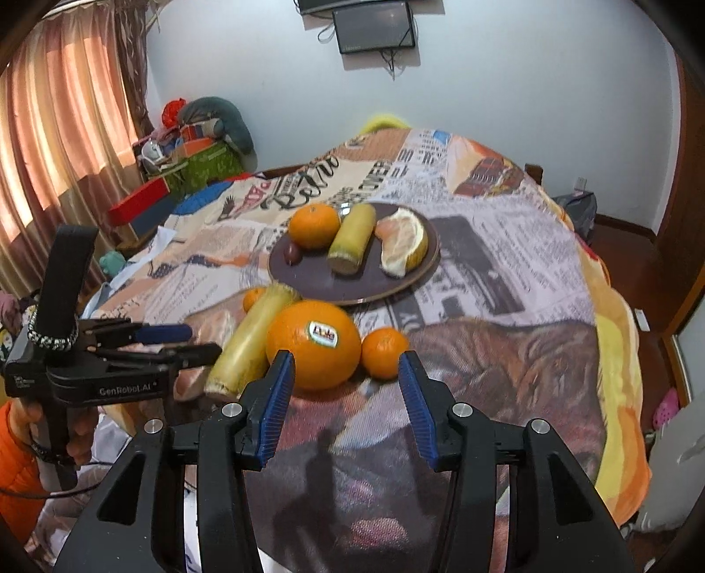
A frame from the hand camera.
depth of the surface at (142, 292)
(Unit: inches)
13.5 inches
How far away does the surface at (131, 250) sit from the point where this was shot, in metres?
0.896 metres
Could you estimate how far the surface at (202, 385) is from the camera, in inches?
7.5 inches
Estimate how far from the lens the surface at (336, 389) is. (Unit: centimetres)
18.7 centimetres
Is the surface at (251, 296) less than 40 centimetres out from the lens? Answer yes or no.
yes
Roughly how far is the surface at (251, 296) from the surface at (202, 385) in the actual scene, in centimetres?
9.8 centimetres
